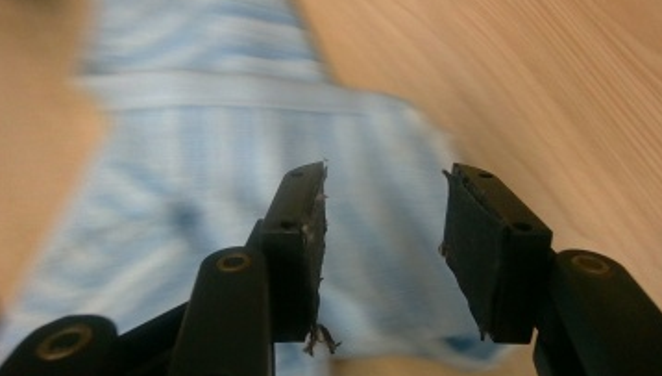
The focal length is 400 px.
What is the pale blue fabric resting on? The fabric is lying on a surface with a wood grain.
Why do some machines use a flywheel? A flywheel stores rotational energy and helps keep the machine's speed steady.
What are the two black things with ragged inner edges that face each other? They are the jaws of a gripper, with worn pads on their inner faces.
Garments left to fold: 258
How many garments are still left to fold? There are 258 garments left to fold.
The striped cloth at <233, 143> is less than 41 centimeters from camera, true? Yes
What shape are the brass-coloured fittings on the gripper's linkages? They are round, like small rings.
